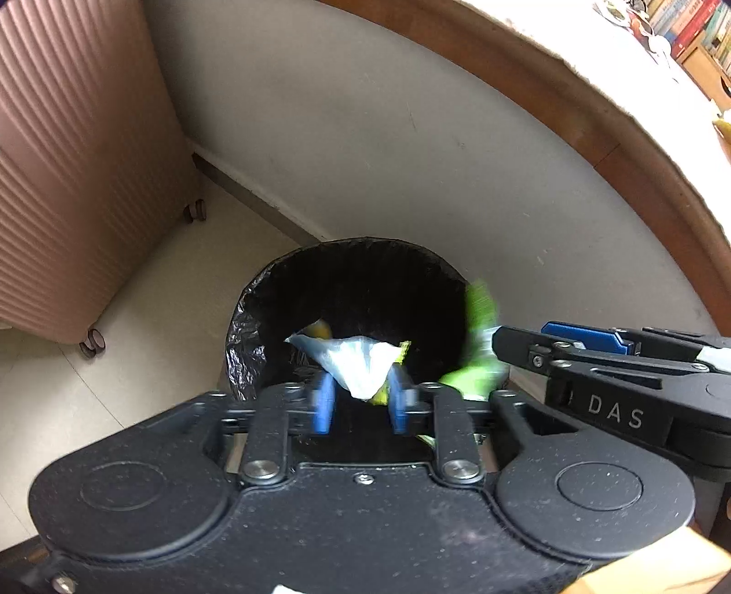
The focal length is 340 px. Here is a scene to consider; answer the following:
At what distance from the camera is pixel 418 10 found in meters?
0.183

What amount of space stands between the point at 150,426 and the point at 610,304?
0.468 metres

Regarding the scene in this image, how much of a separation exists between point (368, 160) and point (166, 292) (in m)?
0.554

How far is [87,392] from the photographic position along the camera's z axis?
58.2 cm

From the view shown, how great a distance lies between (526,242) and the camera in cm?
37.8

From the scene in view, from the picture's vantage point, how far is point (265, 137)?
0.520 meters

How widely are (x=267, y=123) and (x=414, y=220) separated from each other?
0.914ft

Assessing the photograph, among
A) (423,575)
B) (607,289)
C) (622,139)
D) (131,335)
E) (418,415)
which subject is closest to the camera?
(423,575)

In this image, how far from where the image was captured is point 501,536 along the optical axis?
4.1 cm

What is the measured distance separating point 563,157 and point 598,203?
59 mm

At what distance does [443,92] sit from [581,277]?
268 mm

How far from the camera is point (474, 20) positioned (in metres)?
0.166

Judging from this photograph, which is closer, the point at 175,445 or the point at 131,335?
the point at 175,445

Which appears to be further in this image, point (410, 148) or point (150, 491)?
point (410, 148)

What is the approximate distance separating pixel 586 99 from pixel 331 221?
1.676ft

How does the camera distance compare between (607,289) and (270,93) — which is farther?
(270,93)

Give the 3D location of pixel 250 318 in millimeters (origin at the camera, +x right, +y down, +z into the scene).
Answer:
(-121, 33, 351)

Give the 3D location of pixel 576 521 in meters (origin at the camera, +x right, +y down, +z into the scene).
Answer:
(0.036, 0.039, 0.039)

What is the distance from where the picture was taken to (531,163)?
0.285 meters

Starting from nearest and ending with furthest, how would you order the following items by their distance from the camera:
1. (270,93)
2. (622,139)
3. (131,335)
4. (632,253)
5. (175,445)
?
(175,445)
(622,139)
(632,253)
(270,93)
(131,335)

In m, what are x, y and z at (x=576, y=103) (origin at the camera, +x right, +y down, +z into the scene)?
(0.147, -0.127, 0.177)

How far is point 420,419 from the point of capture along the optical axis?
94 mm

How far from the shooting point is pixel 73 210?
38.3cm
